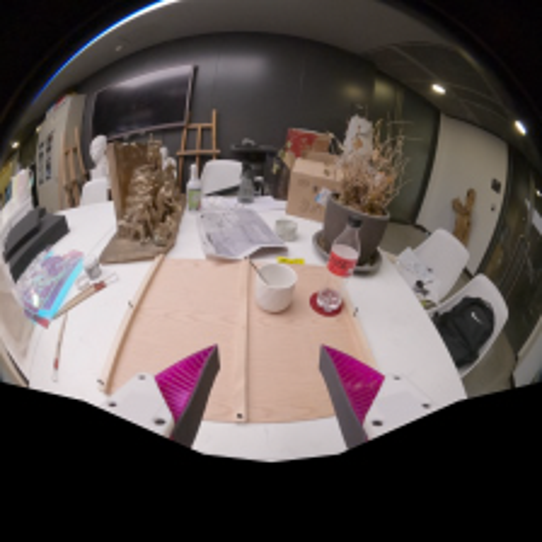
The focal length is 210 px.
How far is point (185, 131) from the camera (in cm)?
187.3
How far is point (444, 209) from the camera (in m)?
3.24
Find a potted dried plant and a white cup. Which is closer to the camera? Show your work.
Potted dried plant: pixel (371, 177), depth ≈ 59.8 cm
White cup: pixel (274, 293), depth ≈ 44.3 cm
Comparison: 44.3 < 59.8
Closer: white cup
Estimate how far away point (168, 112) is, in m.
1.64
